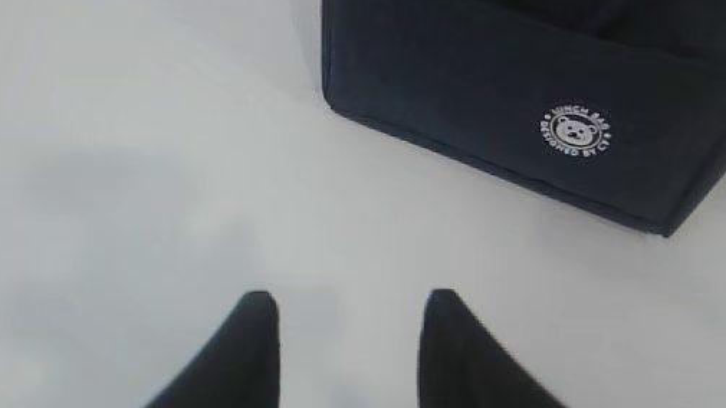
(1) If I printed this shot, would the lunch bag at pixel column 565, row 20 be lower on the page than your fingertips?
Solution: no
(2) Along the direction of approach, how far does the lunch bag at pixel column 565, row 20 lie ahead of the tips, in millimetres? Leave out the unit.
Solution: 196
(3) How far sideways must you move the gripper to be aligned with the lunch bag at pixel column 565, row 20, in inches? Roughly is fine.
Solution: 4 right
